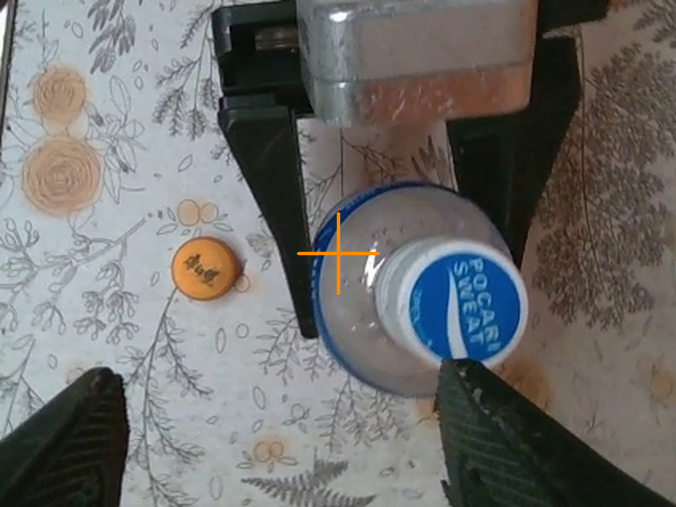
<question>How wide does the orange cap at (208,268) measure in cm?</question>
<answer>About 3.2 centimeters.</answer>
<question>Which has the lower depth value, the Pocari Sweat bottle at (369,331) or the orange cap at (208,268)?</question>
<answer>Should be the Pocari Sweat bottle.</answer>
